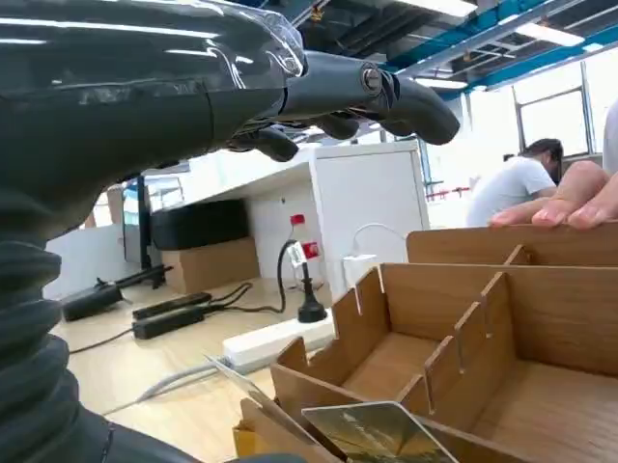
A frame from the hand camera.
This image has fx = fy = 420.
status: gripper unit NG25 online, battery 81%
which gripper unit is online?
unit NG25

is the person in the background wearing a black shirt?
no, it's white

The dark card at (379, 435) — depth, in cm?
The dark card at (379, 435) sits 12.0cm from the camera.

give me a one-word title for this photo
workbench

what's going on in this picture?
a dark robotic hand reaches over a desk with a divided wooden box, some cards and a power strip, while someone's fingers rest on the box's edge.

